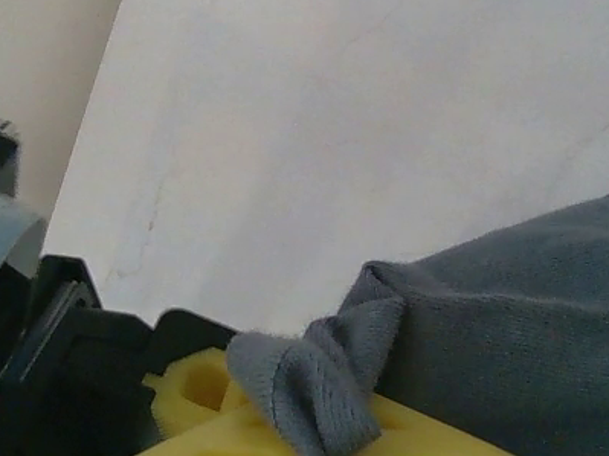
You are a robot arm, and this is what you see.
Let me know whether the surface at (19, 19) is farther from the camera than 40 centimeters. Answer: Yep
Compute the depth of the surface at (147, 330) in camera coordinates. Give it in cm. Answer: 14 centimeters
Could you figure out which of the surface at (412, 78) and the surface at (121, 276) is farther away? Answer: The surface at (121, 276)
